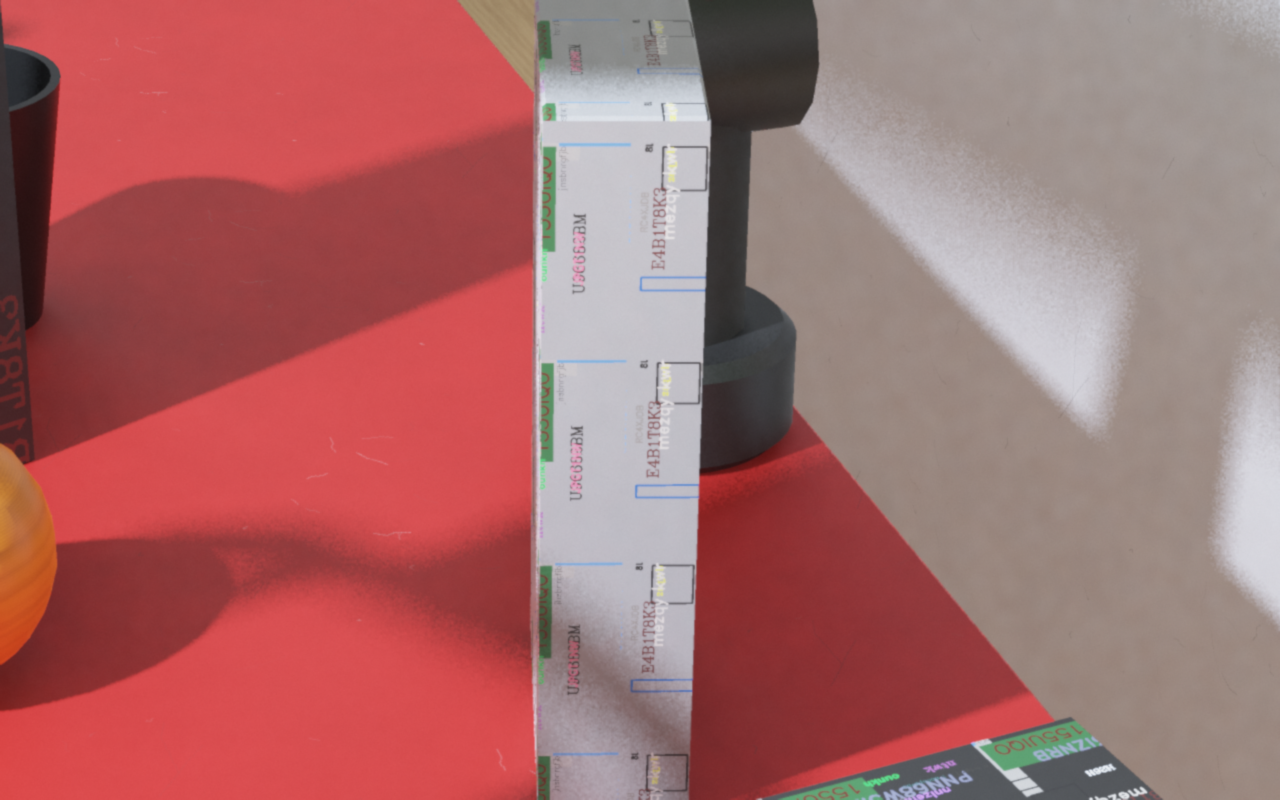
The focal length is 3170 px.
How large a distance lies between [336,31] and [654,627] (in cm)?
55.5

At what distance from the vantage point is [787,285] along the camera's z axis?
1.99m

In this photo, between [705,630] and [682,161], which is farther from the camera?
[705,630]

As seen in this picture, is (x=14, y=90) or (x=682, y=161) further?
(x=14, y=90)

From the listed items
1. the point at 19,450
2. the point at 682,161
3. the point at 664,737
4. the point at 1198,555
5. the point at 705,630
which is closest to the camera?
the point at 682,161

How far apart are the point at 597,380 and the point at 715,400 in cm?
19.9

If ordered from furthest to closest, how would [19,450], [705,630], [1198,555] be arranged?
[1198,555]
[19,450]
[705,630]

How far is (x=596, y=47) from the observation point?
0.72m

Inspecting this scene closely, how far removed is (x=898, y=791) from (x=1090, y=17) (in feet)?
2.91

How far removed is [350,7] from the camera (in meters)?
1.27

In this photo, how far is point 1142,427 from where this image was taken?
154.0 centimetres

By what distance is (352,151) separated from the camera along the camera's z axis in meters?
1.14

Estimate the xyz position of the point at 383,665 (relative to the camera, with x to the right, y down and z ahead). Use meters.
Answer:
(-0.067, 0.069, 0.826)

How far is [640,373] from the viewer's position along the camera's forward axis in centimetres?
71.3

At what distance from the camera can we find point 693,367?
0.71 m

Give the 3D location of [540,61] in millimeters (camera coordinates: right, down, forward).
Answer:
(-22, -76, 716)

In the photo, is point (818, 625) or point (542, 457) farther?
point (818, 625)

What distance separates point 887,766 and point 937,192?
3.445 feet

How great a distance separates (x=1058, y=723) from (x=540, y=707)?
122 mm

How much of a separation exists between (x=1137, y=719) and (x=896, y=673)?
2.579 ft

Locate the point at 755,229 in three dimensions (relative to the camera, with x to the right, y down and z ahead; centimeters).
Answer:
(7.4, -10.9, 203.4)

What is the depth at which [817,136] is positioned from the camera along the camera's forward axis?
190.7 centimetres

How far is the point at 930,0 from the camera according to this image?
1.72 metres
